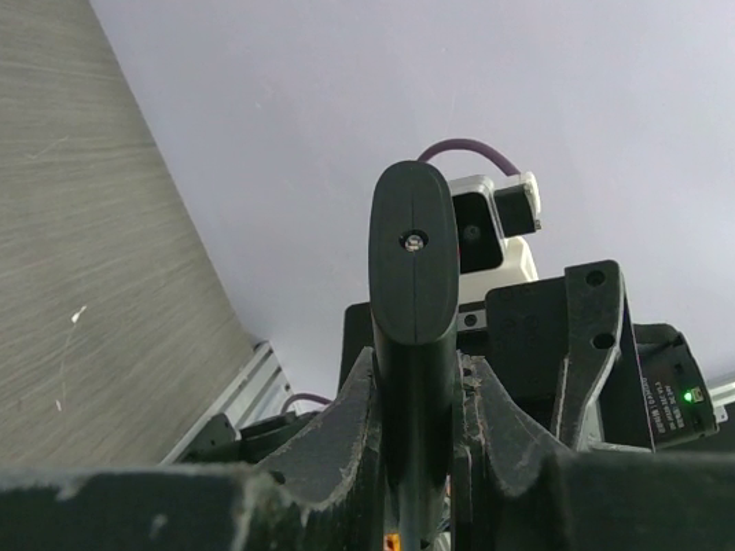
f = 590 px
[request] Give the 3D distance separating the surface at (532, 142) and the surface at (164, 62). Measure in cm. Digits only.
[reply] 48.8
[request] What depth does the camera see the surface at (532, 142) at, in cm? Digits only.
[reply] 77.5
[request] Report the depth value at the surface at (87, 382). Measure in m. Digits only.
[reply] 0.520
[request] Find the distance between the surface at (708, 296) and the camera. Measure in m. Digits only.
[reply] 0.792
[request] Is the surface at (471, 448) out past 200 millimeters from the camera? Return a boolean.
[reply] false
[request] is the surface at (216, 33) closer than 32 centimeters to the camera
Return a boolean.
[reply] false
